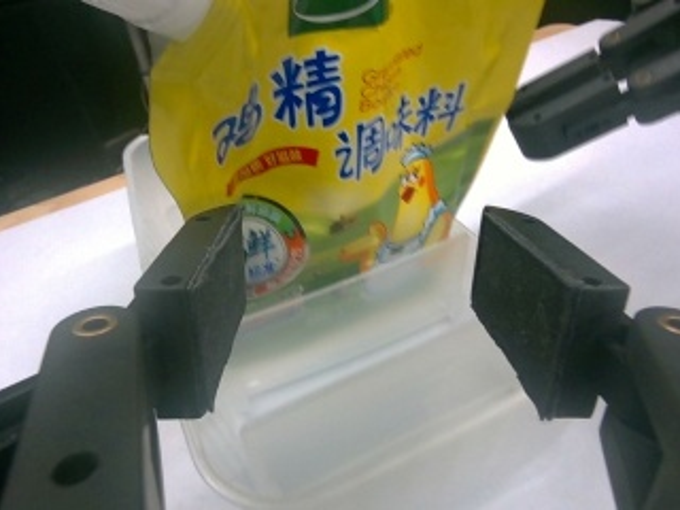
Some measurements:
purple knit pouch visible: No
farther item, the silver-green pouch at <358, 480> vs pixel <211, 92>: Not in this picture
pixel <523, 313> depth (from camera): 9.0 centimeters
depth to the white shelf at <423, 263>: Not found
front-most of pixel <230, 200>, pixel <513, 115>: Pixel <230, 200>
